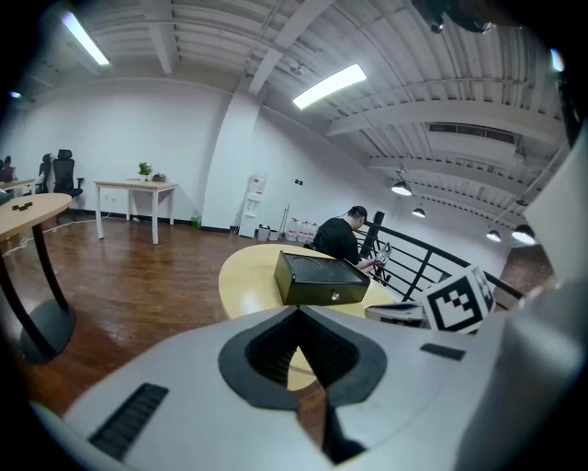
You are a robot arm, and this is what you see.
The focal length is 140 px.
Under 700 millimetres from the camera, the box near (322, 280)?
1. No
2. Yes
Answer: 2
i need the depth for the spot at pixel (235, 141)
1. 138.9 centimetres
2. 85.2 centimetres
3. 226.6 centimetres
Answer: 3
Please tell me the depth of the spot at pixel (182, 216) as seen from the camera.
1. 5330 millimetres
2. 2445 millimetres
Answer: 2
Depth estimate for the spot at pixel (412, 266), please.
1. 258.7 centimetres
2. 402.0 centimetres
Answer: 2
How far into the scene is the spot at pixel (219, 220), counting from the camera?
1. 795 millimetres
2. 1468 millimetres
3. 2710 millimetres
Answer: 3
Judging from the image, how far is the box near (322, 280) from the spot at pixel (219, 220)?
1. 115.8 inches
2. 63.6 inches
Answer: 1
